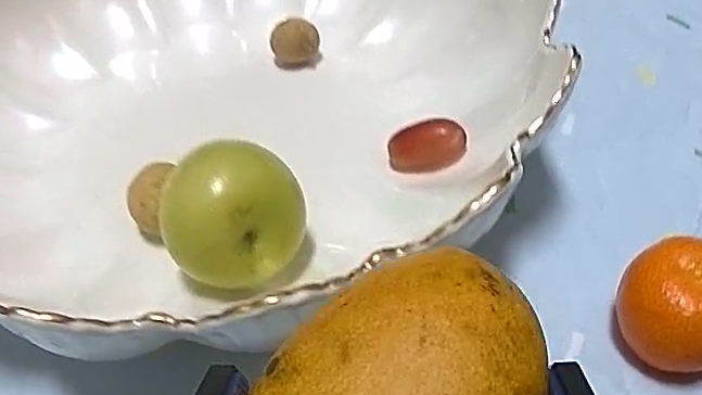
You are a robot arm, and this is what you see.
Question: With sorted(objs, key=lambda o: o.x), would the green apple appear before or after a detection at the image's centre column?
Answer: before

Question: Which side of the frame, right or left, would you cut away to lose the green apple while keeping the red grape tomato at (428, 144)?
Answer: left

